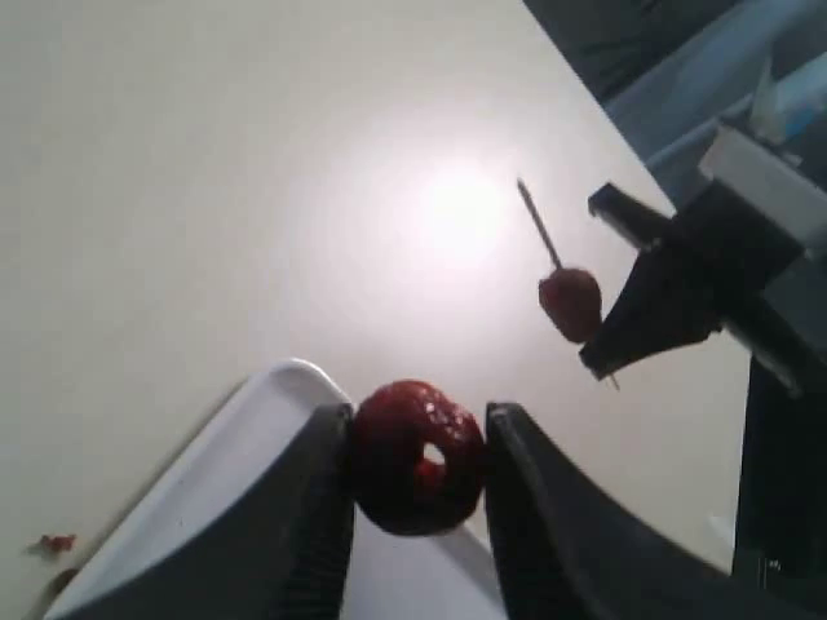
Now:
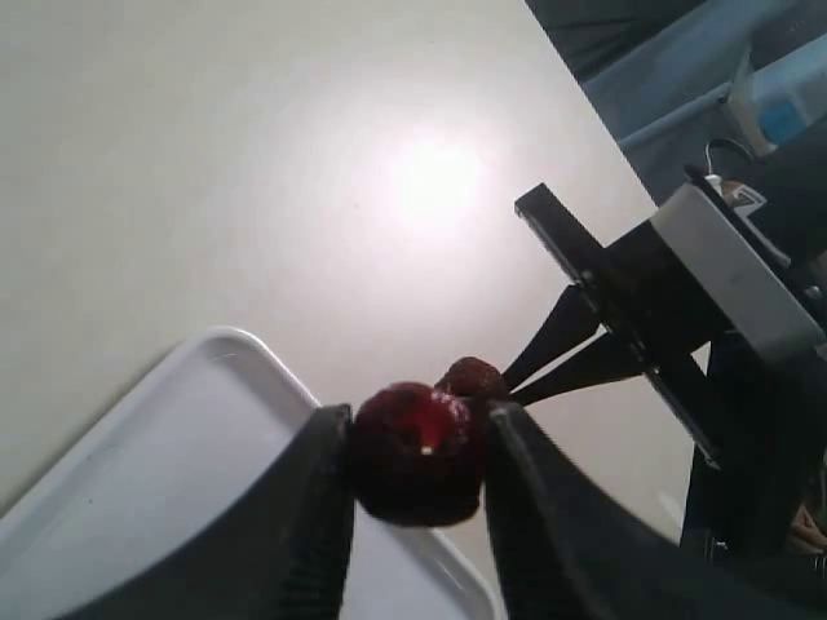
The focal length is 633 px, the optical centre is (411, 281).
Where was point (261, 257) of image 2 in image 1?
[317, 293]
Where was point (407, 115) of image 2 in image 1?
[440, 152]
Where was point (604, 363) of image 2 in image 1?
moved
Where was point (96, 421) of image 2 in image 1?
[183, 450]
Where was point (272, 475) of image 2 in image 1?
on the gripper
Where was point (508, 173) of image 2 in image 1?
[539, 199]
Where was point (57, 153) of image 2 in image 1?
[135, 209]
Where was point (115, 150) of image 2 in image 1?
[184, 204]
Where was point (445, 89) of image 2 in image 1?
[473, 125]
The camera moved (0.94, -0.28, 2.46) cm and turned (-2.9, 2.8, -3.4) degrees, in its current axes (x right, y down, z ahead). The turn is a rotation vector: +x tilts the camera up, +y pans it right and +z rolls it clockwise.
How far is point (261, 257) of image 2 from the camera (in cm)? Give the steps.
Match in image 1: (317, 293)
Lens distortion: small
With the camera's turn undone = (317, 293) rotated by (2.9, -2.8, 3.4) degrees = (285, 254)
Disparity in x = 285 − 261 = 24 px
Pixels from centre = 285 − 411 = -126 px
Depth = (focal length × move right − pixels from centre × move ahead) ÷ disparity = (633 × 0.94 − (-126) × 2.46) ÷ 24 = (595.02 − (-309.96)) ÷ 24 = 904.98 ÷ 24 = 37.7 cm
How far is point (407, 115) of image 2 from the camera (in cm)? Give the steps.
Match in image 1: (440, 152)
Lens distortion: small
With the camera's turn undone = (440, 152) rotated by (2.9, -2.8, 3.4) degrees = (418, 120)
Disparity in x = 418 − 407 = 11 px
Pixels from centre = 418 − 411 = 7 px
Depth = (focal length × move right − pixels from centre × move ahead) ÷ disparity = (633 × 0.94 − 7 × 2.46) ÷ 11 = (595.02 − 17.22) ÷ 11 = 577.8 ÷ 11 = 52.5 cm
